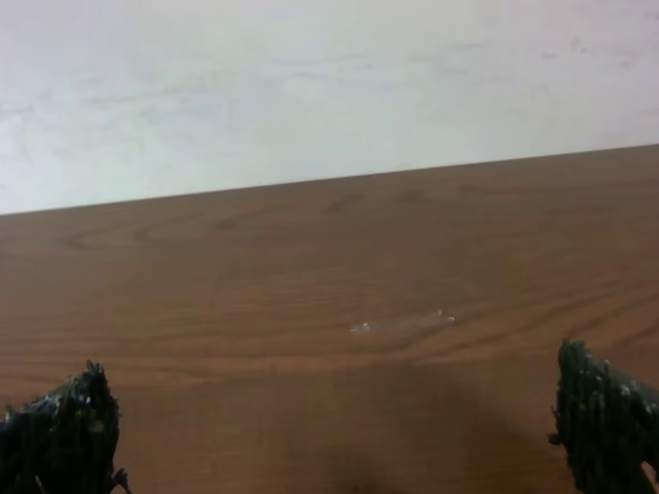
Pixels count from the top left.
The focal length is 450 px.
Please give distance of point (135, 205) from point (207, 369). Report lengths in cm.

Just about 36 centimetres.

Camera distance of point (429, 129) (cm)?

Its depth is about 58 centimetres.

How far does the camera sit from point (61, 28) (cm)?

It's 51 centimetres away.

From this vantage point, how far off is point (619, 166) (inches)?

22 inches or so.

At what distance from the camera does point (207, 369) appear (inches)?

The depth is 13 inches.

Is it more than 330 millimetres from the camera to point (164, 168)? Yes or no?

yes

